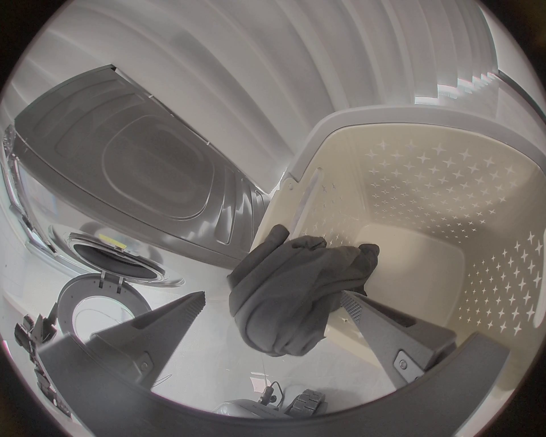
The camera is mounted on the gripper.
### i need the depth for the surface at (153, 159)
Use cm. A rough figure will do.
25 cm

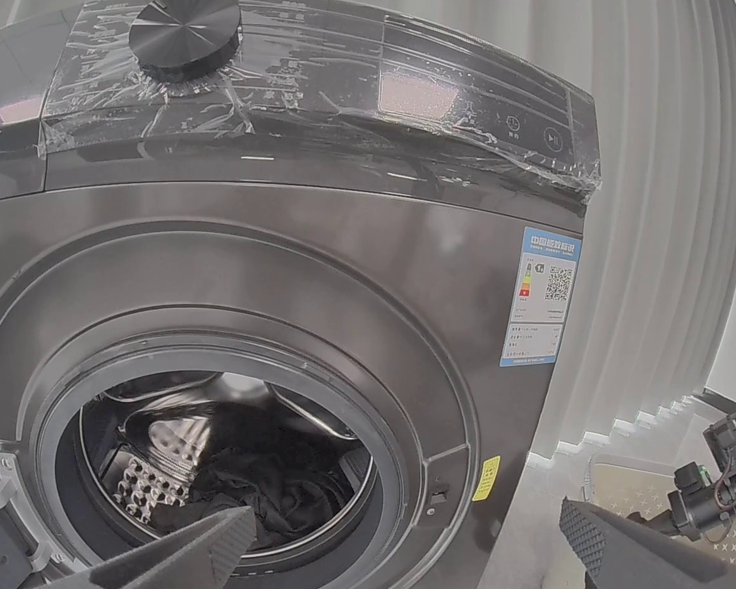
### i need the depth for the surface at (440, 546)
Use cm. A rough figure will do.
28 cm

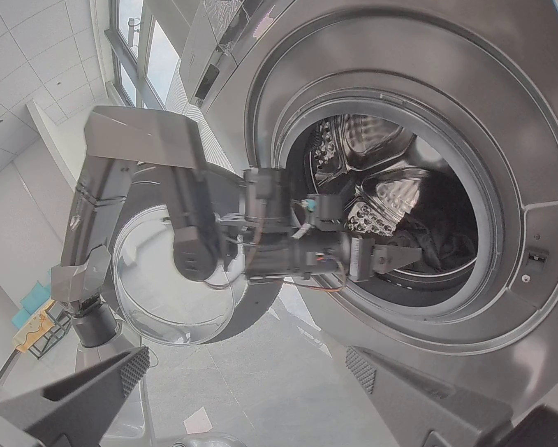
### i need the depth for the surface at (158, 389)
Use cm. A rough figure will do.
65 cm

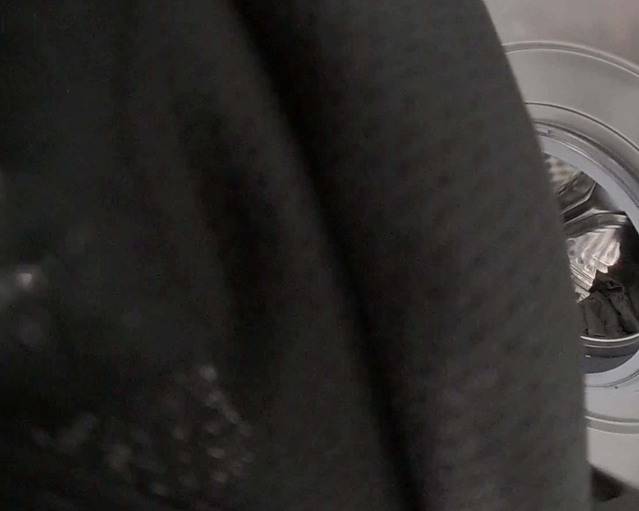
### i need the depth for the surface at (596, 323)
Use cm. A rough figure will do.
30 cm

